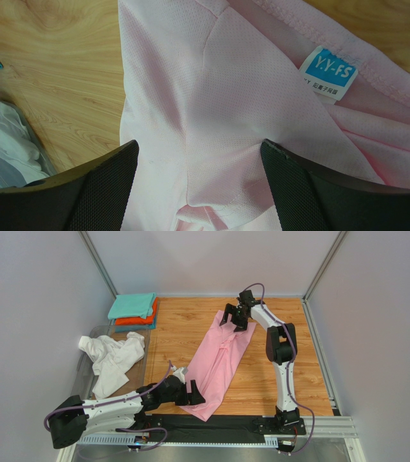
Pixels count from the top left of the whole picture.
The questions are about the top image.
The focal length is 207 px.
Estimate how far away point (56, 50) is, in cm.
23.3
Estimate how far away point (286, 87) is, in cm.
11.3
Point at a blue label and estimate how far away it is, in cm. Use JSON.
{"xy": [329, 72], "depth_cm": 10.6}
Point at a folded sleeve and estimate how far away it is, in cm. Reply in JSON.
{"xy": [230, 192], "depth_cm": 16.0}
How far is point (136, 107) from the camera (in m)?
0.175
